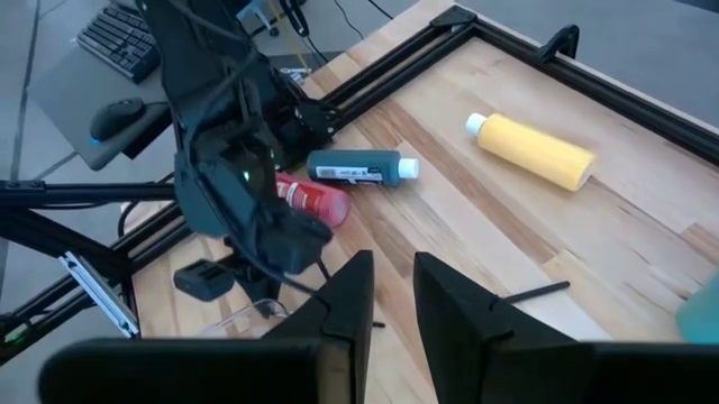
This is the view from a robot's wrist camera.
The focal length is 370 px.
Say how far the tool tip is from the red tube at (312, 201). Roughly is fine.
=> I estimate 0.41 m.
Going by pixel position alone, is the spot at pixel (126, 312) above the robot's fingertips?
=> No.
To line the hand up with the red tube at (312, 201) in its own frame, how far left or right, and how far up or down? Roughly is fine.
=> Aligning the claw with the red tube at (312, 201) in the gripper's own frame takes 0.08 m to the left and 0.12 m down.
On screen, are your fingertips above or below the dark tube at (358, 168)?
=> In the photo, the fingertips are below the dark tube at (358, 168).
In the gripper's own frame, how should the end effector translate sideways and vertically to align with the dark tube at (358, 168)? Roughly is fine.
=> It's 0.01 m to the left and 0.08 m down.
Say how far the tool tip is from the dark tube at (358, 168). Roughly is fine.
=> I estimate 0.41 m.
